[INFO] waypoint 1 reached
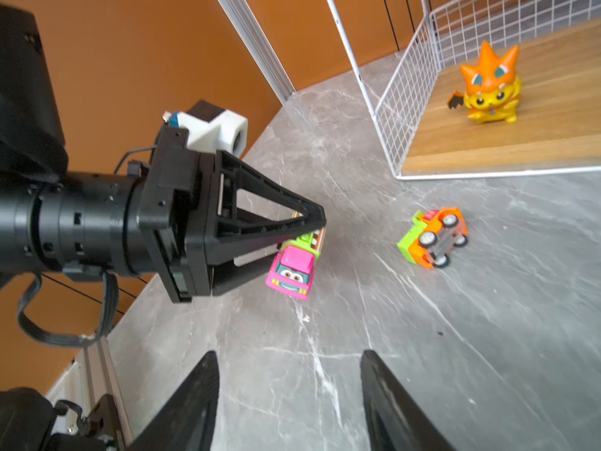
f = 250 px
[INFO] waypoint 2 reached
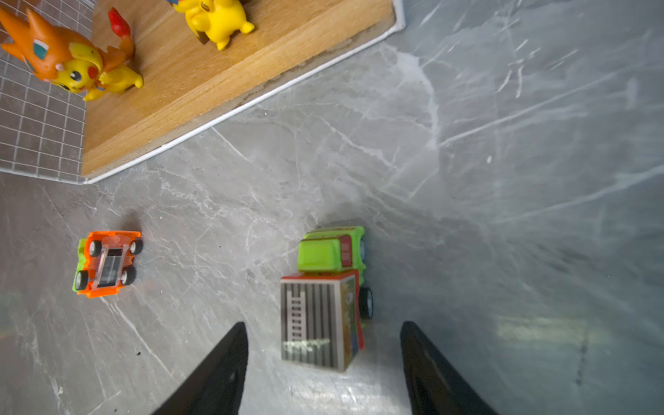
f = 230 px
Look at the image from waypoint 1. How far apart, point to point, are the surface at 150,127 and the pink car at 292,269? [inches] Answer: 21.0 inches.
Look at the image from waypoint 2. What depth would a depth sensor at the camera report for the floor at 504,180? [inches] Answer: 3.8 inches.
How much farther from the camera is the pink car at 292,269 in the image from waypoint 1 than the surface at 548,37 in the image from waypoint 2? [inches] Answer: 2.4 inches.
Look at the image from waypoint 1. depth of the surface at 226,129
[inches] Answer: 7.9 inches.
